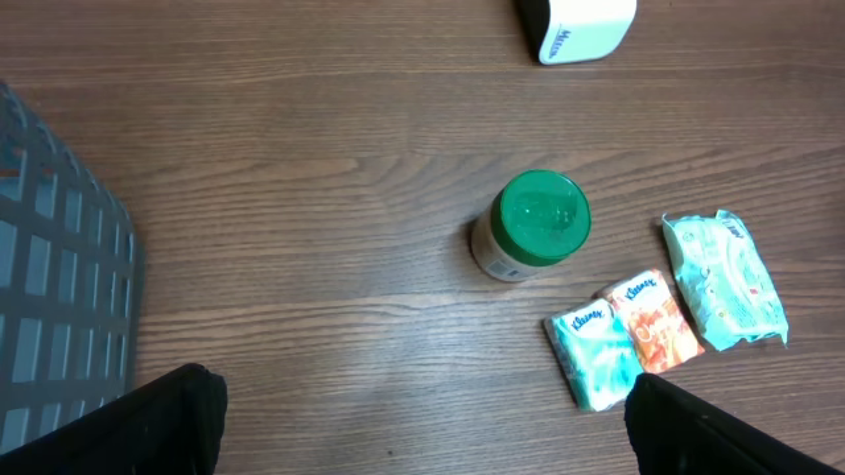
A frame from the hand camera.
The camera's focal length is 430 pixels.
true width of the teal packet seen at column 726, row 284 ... 7.6 cm
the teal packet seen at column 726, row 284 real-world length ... 11.2 cm
